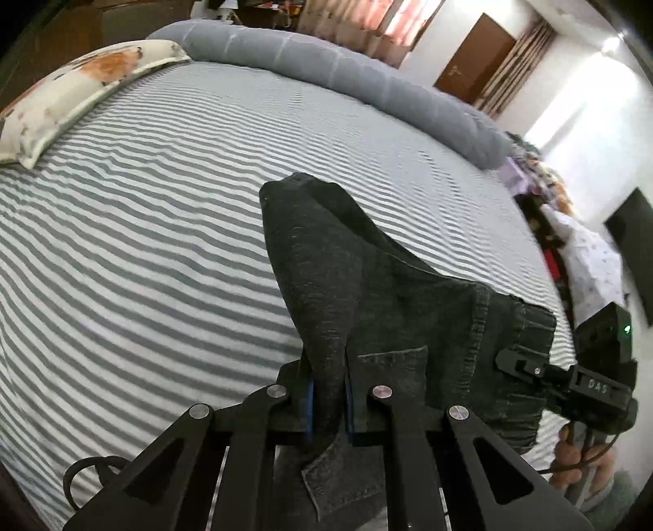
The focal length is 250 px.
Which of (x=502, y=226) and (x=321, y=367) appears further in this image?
(x=502, y=226)

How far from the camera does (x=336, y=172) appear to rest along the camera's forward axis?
1.274ft

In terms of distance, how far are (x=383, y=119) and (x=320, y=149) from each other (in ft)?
1.374

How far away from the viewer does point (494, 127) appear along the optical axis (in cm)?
75.7

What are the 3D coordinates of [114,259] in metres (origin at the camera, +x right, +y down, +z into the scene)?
(-0.212, -0.015, 0.183)

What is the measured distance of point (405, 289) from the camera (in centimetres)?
16.9

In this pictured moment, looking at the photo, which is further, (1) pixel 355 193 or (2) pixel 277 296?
(1) pixel 355 193

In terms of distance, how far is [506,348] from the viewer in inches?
6.05

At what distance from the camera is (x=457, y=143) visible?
31.06 inches

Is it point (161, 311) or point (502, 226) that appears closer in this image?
point (161, 311)

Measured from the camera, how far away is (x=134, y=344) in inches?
6.29

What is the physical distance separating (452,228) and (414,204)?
97 mm

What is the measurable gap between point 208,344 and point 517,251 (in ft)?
2.600

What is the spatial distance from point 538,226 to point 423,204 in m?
1.790

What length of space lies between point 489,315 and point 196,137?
0.440 metres

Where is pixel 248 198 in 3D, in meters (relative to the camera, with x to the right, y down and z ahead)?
(-0.097, -0.093, 0.288)

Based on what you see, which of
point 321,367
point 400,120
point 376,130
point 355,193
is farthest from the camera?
point 400,120

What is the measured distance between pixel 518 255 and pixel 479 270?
0.320 meters

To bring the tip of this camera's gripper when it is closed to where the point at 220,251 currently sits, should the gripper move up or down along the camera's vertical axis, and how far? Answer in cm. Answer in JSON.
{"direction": "up", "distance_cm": 5.8}

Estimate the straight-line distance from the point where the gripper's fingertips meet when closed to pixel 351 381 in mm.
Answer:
52

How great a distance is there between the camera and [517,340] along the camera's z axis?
0.154m

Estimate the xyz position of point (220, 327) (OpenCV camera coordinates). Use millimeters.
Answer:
(-93, 46, 202)

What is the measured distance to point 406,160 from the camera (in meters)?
0.539

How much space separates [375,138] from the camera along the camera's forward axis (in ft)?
1.779

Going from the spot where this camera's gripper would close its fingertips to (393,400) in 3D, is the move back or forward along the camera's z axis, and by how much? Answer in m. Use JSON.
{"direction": "back", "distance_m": 0.063}

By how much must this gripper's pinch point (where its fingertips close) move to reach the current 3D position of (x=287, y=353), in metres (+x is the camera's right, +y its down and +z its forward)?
(-0.036, 0.035, 0.083)

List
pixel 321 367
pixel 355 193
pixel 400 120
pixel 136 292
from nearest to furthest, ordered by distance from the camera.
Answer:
pixel 321 367 → pixel 136 292 → pixel 355 193 → pixel 400 120
